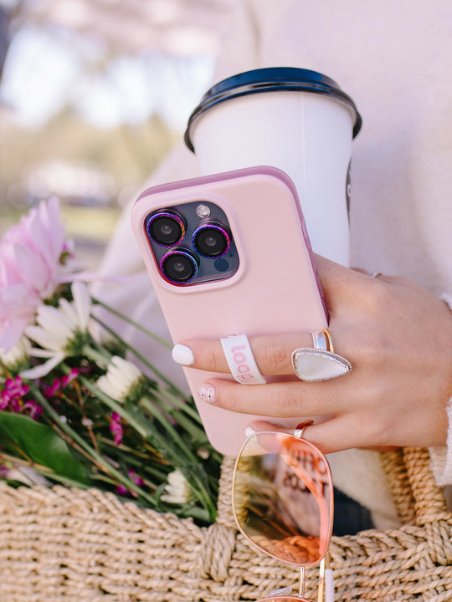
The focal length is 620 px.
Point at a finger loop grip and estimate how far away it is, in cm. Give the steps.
Position in the image: (241, 359)
Edge pixels: (228, 336), (254, 384)
Apparent span = √((254 - 228)² + (384 - 336)²) = 55 px
Actual span ≈ 2.6 cm
Distance = focal length × actual span / apparent span = 620 × 2.6 / 55 = 29.3 cm
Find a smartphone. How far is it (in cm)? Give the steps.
Position in the image: (229, 269)
Edge pixels: (217, 174), (237, 452)
Apparent span = √((237 - 217)² + (452 - 174)²) = 279 px
Actual span ≈ 12.9 cm
Distance = focal length × actual span / apparent span = 620 × 12.9 / 279 = 28.7 cm
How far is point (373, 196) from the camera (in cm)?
42.3
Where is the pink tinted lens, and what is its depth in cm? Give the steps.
Position in the image: (285, 497)
Edge pixels: (264, 432), (303, 564)
Apparent span = √((303 - 264)² + (564 - 432)²) = 138 px
Actual span ≈ 7.2 cm
Distance = focal length × actual span / apparent span = 620 × 7.2 / 138 = 32.3 cm
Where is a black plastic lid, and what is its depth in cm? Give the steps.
Position in the image: (269, 85)
Edge pixels: (201, 99), (336, 84)
Apparent span = √((336 - 201)² + (99 - 84)²) = 136 px
Actual span ≈ 6.6 cm
Distance = focal length × actual span / apparent span = 620 × 6.6 / 136 = 30.1 cm
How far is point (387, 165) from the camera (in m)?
0.415
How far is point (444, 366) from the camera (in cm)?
31.6
